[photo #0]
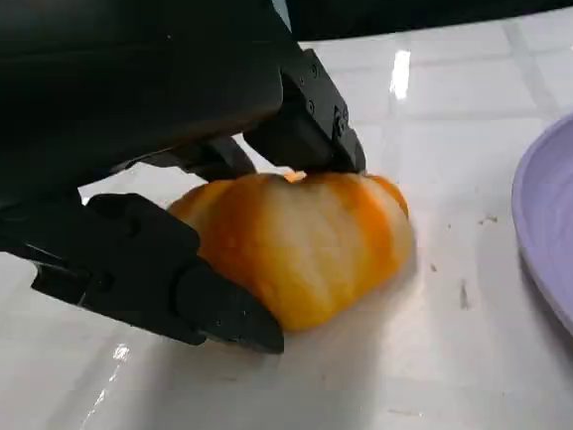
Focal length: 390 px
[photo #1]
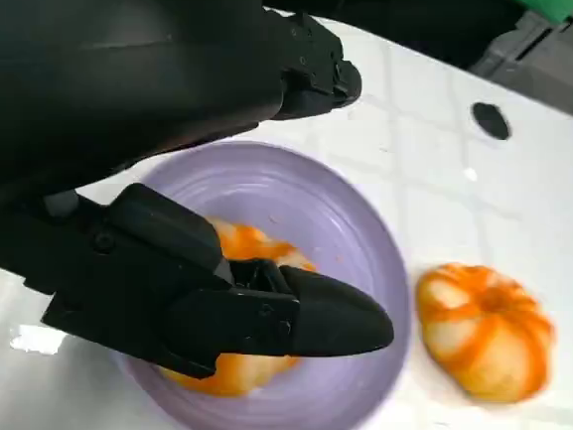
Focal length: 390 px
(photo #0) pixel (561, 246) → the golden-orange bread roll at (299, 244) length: 10.1 centimetres
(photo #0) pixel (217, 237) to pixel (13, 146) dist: 8.1 centimetres
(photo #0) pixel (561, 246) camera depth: 14.5 centimetres
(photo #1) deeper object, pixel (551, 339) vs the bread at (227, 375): pixel (551, 339)
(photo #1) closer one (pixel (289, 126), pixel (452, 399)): pixel (452, 399)
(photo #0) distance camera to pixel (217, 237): 13.0 centimetres
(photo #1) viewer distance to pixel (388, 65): 44.0 centimetres
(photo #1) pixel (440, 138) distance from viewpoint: 40.6 centimetres
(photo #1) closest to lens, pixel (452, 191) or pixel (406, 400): pixel (406, 400)
